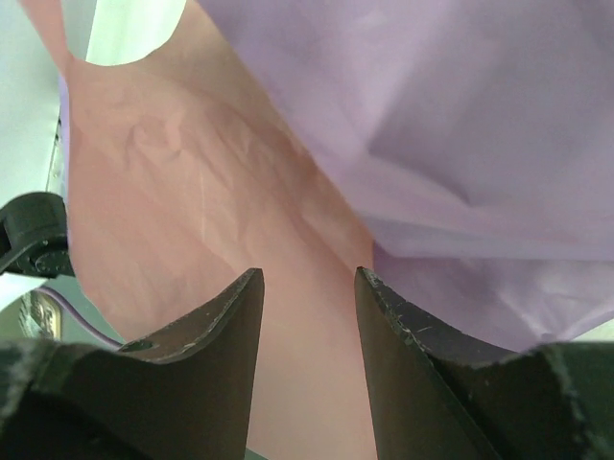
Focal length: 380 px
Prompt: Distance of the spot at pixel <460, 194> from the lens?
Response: 245mm

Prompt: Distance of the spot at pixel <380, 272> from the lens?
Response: 284mm

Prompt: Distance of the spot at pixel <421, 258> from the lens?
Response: 263mm

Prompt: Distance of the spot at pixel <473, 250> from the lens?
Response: 240mm

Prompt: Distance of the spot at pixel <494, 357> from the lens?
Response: 62mm

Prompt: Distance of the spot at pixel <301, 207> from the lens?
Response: 302mm

